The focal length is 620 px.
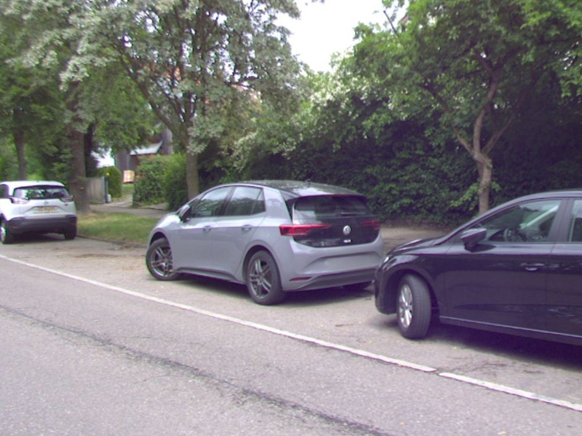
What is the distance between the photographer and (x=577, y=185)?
11225 millimetres

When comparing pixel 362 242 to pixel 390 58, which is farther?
pixel 390 58

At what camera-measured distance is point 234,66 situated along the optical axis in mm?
14016

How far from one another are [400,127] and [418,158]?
0.89 m

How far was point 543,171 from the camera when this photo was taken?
11820 mm

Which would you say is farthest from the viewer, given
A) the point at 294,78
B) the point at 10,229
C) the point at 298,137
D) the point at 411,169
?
the point at 298,137

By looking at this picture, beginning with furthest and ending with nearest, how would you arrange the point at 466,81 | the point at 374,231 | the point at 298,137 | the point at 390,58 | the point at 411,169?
the point at 298,137, the point at 411,169, the point at 466,81, the point at 390,58, the point at 374,231

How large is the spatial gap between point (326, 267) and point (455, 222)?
275 inches

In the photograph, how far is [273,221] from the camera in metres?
7.86

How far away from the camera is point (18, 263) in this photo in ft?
45.6

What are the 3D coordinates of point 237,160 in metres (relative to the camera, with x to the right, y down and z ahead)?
(-1.74, -1.91, 21.31)

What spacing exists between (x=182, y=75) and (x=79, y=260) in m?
4.85

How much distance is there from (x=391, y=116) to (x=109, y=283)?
7.20 metres

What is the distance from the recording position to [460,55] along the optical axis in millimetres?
8512

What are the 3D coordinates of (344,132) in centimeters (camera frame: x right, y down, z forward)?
(130, -204, 1501)

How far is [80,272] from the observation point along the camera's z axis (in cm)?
1188

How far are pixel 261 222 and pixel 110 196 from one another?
27857 mm

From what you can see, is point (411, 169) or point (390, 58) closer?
point (390, 58)

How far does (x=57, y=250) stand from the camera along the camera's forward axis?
53.8 ft

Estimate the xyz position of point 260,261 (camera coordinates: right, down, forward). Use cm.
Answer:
(-36, 52, 793)

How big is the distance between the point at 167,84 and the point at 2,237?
20.4 feet

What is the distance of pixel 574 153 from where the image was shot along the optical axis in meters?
11.5

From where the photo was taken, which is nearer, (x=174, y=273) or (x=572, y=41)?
(x=572, y=41)
